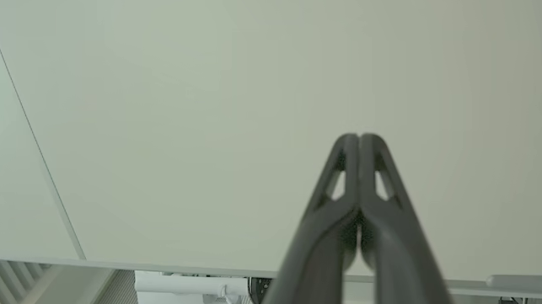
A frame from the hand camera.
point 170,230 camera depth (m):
1.027
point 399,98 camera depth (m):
0.721
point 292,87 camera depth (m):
0.758
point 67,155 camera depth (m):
0.960
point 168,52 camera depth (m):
0.775
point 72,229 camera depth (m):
1.088
